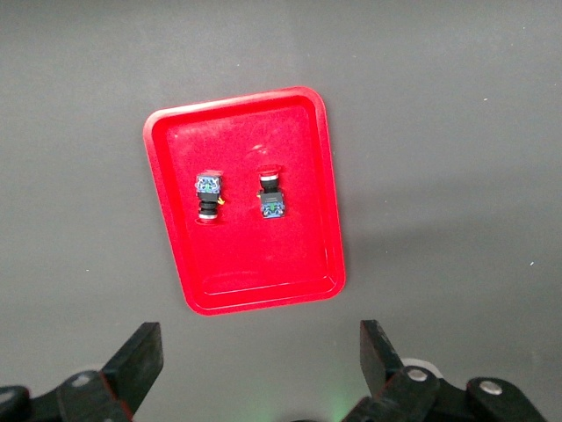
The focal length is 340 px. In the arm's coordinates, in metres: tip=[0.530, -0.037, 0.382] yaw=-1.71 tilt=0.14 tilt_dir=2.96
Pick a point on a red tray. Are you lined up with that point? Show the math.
Red tray: pixel (237, 255)
Spot straight below the gripper: (278, 201)
Gap right in the picture ≈ -0.070 m
Gap up in the picture ≈ -0.096 m
Picture right, in the arm's axes = (cos(yaw), sin(yaw)) = (cos(-1.71), sin(-1.71)) = (-0.139, -0.990)
Picture up, in the arm's axes = (-sin(yaw), cos(yaw)) = (0.990, -0.139)
Move = gap right × picture right + gap up × picture up = -0.070 × (-0.139, -0.990) + (-0.096) × (0.990, -0.139) = (-0.085, 0.083) m
Goal = tip + move = (0.530, -0.037) + (-0.085, 0.083) = (0.445, 0.046) m
Length of the move = √((-0.085)² + 0.083²) = 0.119 m
Lined up (within 0.02 m)? 0.119 ≥ 0.02, so no
